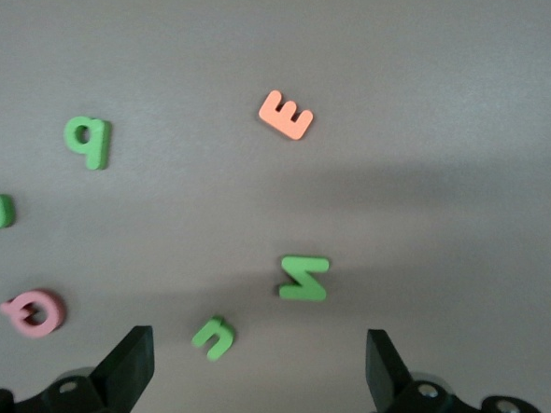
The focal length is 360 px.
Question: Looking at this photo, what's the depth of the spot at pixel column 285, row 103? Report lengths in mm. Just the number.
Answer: 228

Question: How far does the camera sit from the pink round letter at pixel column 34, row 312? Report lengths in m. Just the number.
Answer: 0.253

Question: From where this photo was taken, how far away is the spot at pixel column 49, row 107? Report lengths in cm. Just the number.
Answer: 23.7

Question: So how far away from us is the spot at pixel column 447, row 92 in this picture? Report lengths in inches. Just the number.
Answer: 9.3

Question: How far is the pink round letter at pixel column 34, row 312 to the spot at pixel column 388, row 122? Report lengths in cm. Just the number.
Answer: 27.6

